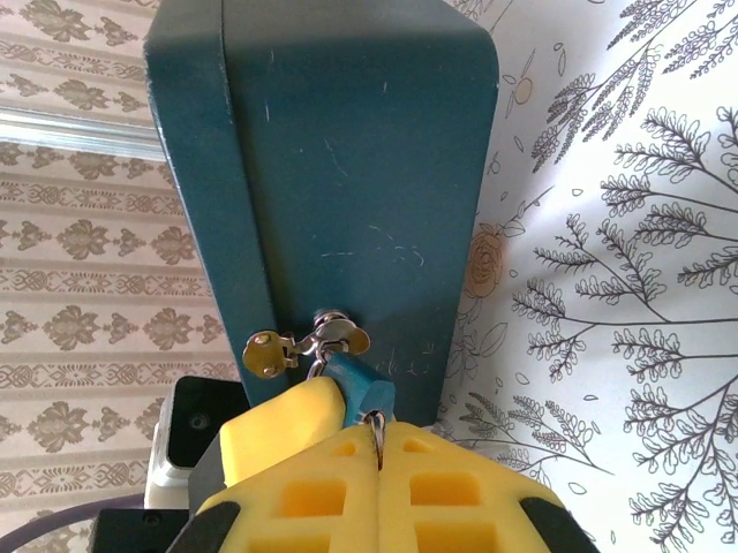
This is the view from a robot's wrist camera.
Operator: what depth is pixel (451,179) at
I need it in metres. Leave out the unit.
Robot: 0.117
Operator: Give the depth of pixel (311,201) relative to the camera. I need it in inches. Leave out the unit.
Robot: 4.4
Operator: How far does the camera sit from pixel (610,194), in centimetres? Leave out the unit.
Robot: 12.4
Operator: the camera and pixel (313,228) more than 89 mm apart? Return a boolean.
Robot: True
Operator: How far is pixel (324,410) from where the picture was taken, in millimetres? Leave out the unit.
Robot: 115
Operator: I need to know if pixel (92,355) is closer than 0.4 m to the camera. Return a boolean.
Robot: False
